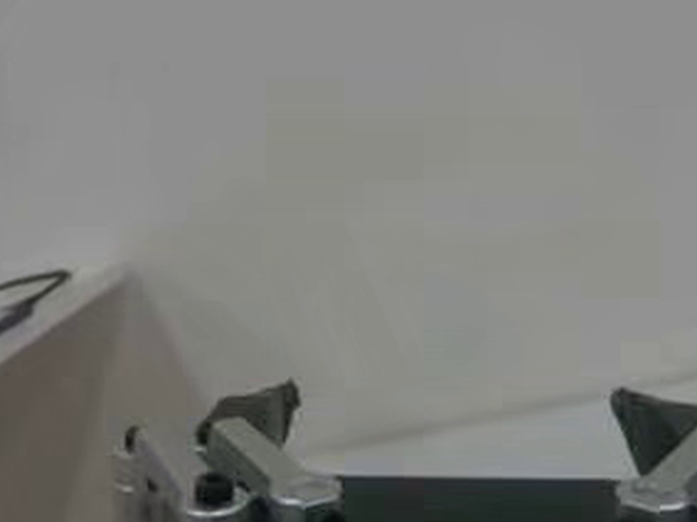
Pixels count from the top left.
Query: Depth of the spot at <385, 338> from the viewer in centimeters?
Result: 69.2 centimetres
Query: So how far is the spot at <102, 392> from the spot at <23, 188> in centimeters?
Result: 19.0 centimetres
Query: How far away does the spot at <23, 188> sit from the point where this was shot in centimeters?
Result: 70.8 centimetres
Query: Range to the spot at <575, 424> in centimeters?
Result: 64.0 centimetres
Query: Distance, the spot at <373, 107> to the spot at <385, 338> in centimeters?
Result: 19.4 centimetres
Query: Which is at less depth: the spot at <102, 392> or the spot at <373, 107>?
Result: the spot at <373, 107>
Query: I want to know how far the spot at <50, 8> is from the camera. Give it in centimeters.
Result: 66.5 centimetres
